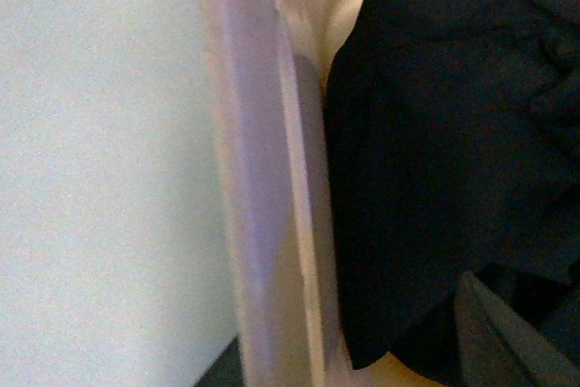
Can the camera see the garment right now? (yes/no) Yes
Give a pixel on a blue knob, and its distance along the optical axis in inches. Not in frame
